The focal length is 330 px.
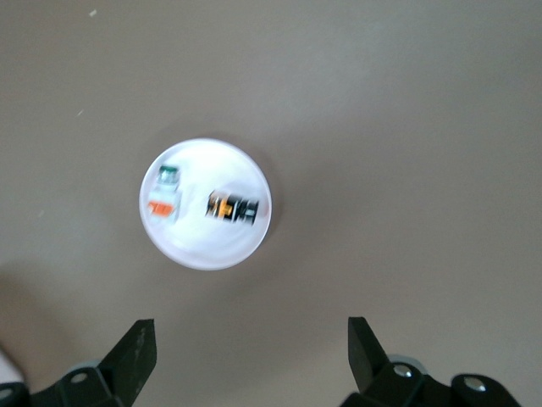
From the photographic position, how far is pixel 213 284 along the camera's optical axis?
50.5 cm

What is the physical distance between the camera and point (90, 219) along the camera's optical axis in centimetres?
49.0

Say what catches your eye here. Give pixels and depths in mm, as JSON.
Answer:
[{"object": "switch", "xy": [233, 208], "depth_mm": 441}]

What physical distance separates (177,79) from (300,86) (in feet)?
0.537

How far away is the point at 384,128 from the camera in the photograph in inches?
17.15

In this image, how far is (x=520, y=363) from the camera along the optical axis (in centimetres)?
50.9

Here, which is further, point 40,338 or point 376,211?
point 40,338

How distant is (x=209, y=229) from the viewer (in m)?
0.482

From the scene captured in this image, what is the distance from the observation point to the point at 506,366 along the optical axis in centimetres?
51.2

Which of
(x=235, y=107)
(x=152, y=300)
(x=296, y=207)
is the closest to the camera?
(x=235, y=107)

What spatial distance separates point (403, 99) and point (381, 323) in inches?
13.02

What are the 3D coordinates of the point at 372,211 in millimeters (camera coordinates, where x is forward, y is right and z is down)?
(464, 140, 9)

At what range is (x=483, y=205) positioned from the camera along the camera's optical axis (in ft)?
1.485

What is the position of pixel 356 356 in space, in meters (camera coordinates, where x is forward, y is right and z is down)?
(0.133, 0.034, 0.062)

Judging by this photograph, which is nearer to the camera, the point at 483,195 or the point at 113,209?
the point at 483,195

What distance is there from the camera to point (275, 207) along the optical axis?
47.1cm

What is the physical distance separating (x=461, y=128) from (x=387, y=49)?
0.467 feet

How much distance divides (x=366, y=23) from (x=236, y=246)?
1.126 feet
